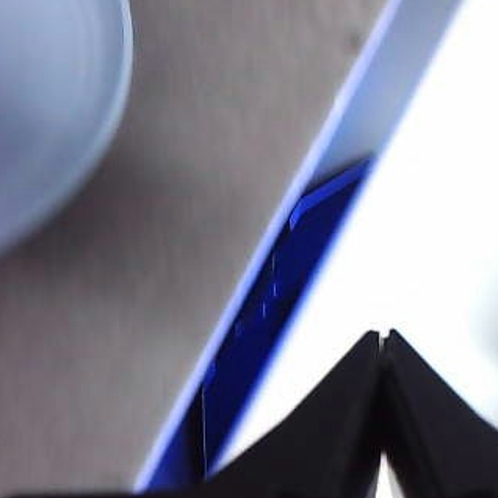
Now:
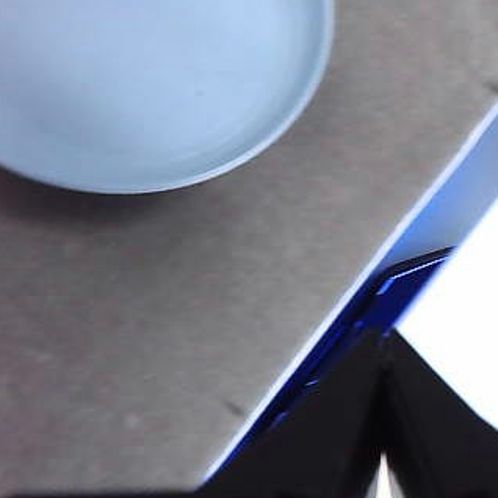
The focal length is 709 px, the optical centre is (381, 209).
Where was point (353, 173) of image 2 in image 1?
[203, 181]
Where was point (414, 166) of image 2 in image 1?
[275, 157]
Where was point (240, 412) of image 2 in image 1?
out of view
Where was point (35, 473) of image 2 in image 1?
out of view
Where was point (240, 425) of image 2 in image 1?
out of view
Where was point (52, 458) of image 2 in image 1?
out of view
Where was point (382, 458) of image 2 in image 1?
on the gripper
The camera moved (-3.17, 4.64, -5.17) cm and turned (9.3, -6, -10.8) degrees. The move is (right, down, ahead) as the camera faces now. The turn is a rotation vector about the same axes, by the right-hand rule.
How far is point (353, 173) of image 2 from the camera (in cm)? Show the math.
In image 1: (203, 181)
Lens distortion: small
With the camera's turn undone = (203, 181) rotated by (-9.3, 6, 10.8) degrees = (277, 270)
Shift in y = 270 - 173 = 97 px
Pixels from centre = 270 - 209 = 61 px
Depth = (focal length · move down - pixels from centre · move ahead) / shift = (709 · 4.64 - 61 · (-5.17)) / 97 = (3289.76 - (-315.37)) / 97 = 3605.13 / 97 = 37.2 cm
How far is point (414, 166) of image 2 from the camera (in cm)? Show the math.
In image 1: (275, 157)
Lens distortion: small
With the camera's turn undone = (275, 157) rotated by (-9.3, 6, 10.8) degrees = (350, 260)
Shift in y = 260 - 166 = 94 px
Pixels from centre = 260 - 209 = 51 px
Depth = (focal length · move down - pixels from centre · move ahead) / shift = (709 · 4.64 - 51 · (-5.17)) / 94 = (3289.76 - (-263.67)) / 94 = 3553.43 / 94 = 37.8 cm
